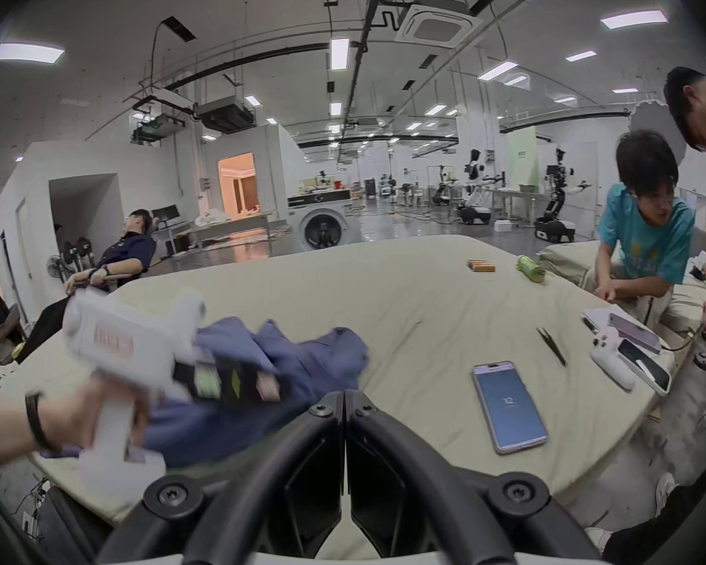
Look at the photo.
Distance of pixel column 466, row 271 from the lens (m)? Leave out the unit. 0.742
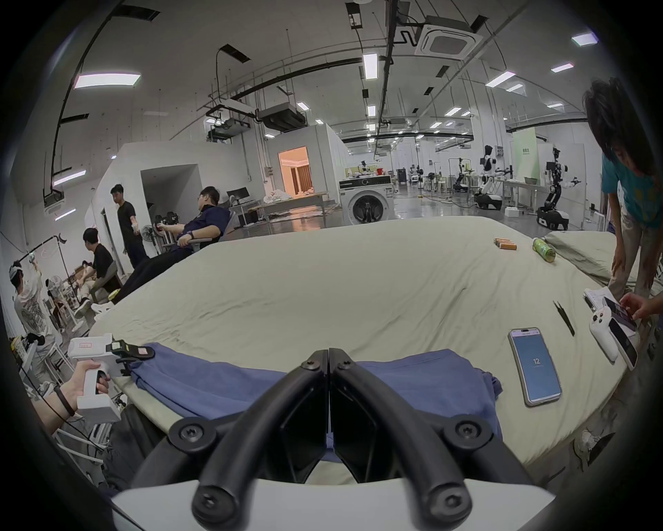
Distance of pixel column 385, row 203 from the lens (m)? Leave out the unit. 2.089
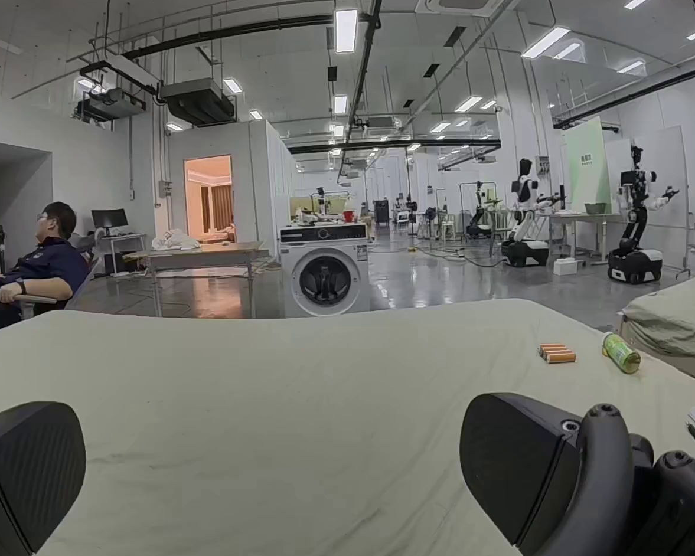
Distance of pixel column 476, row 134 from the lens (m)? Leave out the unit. 8.215
